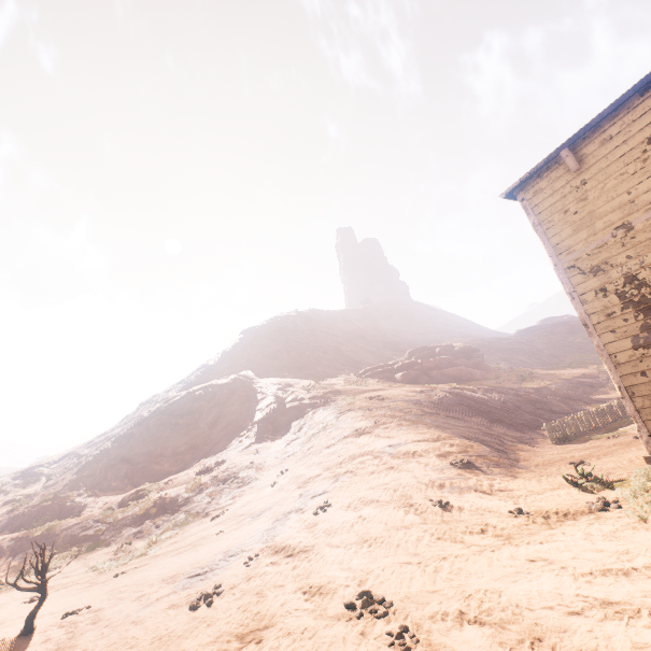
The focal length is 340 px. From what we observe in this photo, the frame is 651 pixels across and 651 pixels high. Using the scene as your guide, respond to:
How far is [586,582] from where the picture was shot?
4.88m

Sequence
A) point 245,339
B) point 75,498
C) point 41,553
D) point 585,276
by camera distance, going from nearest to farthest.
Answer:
point 585,276, point 41,553, point 75,498, point 245,339

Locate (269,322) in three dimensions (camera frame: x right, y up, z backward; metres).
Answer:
(-8.56, 0.43, -52.42)

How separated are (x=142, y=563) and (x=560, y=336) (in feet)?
209

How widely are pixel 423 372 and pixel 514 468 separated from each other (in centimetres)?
2133

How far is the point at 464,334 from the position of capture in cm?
7175

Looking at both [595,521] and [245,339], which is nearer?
[595,521]

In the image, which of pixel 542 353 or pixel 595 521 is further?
pixel 542 353

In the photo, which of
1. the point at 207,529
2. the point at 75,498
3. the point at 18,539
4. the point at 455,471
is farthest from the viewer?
the point at 75,498

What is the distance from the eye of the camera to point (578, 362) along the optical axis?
145 feet

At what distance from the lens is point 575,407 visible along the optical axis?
23.8 metres

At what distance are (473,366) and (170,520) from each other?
29.6 meters

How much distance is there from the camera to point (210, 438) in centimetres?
2708

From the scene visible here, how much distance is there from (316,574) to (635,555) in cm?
543

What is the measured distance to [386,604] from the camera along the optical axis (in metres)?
5.46

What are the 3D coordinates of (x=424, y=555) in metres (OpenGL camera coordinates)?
(1.96, -4.58, -6.92)

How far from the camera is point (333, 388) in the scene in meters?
27.7

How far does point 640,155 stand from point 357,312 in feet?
213

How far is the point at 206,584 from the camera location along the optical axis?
27.1 feet

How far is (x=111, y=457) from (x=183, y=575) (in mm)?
22679

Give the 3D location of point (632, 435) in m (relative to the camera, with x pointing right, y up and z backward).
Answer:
(12.54, -4.51, -14.23)

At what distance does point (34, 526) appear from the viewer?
71.4 ft

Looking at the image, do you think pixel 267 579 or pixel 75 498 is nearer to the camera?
pixel 267 579
